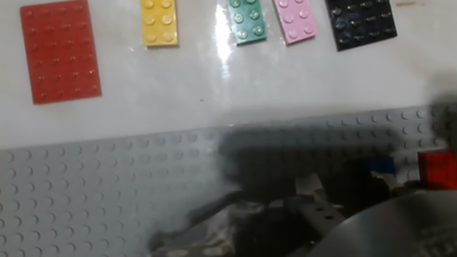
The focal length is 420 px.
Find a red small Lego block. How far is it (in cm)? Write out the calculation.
Position in the image: (55, 21)
Edges: (53, 3), (67, 99)
Size in pixels = sqrt((67 - 53)^2 + (99 - 3)^2) = 97 px
Physical size ≈ 4.7 cm
Depth = focal length * physical size / size in pixels = 420 * 4.7 / 97 = 20.4 cm
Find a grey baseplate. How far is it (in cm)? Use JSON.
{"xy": [71, 199], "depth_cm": 20.8}
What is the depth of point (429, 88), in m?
0.225
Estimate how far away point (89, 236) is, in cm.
20.9
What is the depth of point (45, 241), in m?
0.207
